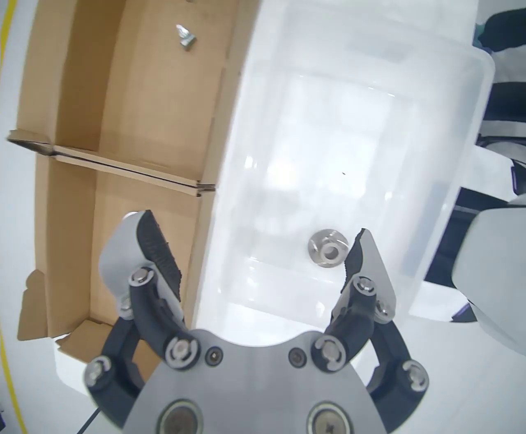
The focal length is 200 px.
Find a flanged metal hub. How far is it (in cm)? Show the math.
Pixel: (326, 249)
Opposite edges: (326, 229), (330, 267)
Size in pixels = sqrt((330 - 326)^2 + (267 - 229)^2) = 38 px
True size ≈ 5.4 cm
Distance = focal length * true size / size in pixels = 200 * 5.4 / 38 = 28.4 cm
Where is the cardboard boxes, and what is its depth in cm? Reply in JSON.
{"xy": [74, 122], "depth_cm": 25.8}
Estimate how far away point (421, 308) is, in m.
0.646
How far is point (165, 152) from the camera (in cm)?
29.0
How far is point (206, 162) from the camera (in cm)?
22.5
